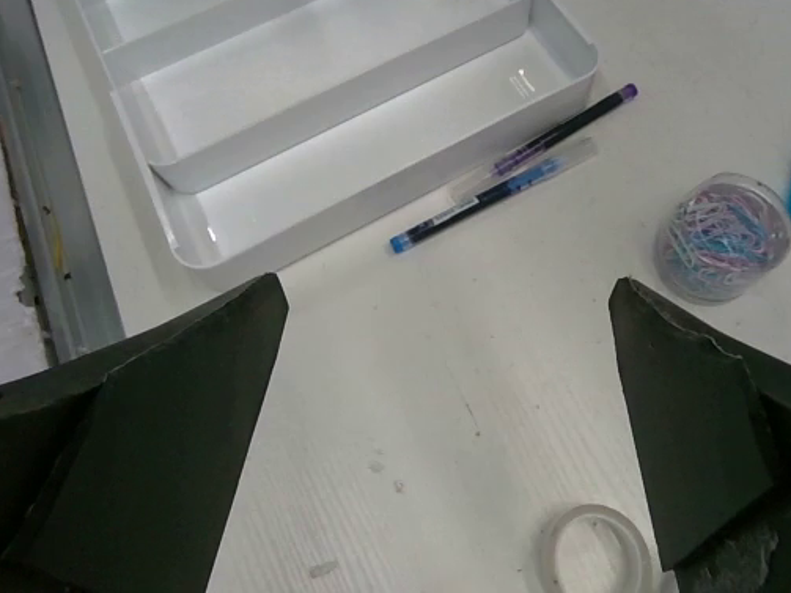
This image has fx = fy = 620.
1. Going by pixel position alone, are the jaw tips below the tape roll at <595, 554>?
No.
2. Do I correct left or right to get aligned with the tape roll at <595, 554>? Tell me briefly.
Easy: right.
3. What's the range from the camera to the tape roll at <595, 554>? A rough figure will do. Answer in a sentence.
I'd estimate 30 centimeters.
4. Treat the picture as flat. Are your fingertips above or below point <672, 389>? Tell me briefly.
The fingertips appear above point <672, 389> in the picture.
